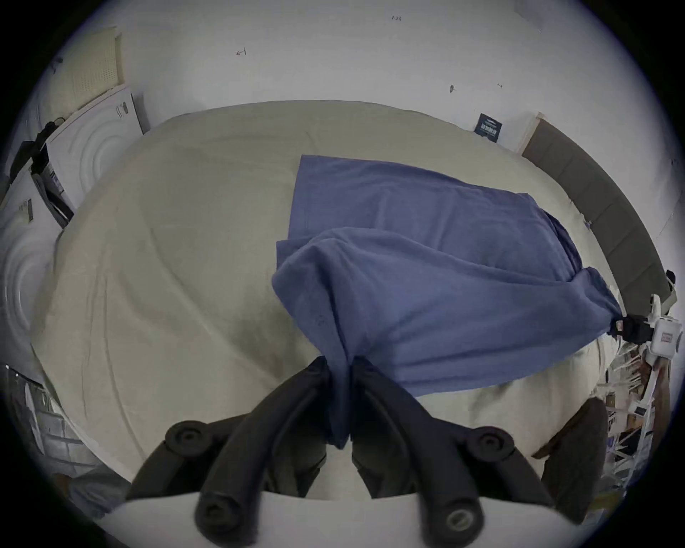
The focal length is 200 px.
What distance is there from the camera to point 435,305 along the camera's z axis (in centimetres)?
17.3

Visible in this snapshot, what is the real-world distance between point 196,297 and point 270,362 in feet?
0.327

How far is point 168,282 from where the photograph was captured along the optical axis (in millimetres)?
167

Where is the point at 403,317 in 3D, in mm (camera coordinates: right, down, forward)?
(51, 36, 162)

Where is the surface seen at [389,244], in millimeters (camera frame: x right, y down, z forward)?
(45, -29, 189)

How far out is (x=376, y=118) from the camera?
502 millimetres

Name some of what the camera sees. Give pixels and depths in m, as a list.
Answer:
- cloth (425, 295): 0.174 m

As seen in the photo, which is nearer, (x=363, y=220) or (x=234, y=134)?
(x=363, y=220)

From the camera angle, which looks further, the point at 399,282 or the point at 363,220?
the point at 363,220

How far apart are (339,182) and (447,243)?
15.9 cm

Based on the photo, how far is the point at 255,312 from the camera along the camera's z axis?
0.167m

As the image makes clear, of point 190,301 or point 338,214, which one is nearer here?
point 190,301

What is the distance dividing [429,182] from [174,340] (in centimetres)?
38.5

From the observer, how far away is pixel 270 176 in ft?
0.857

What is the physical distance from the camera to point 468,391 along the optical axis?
146mm

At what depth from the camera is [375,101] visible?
0.698 meters

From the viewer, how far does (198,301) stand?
0.164 meters

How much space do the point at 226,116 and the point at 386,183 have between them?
0.649 metres
